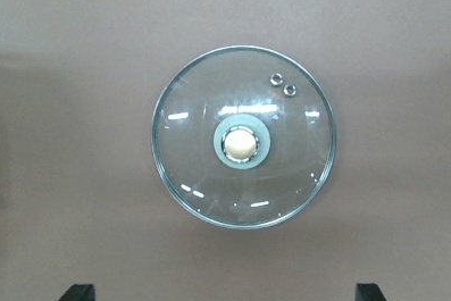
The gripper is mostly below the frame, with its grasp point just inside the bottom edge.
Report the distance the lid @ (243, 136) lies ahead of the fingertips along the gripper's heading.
about 37 centimetres
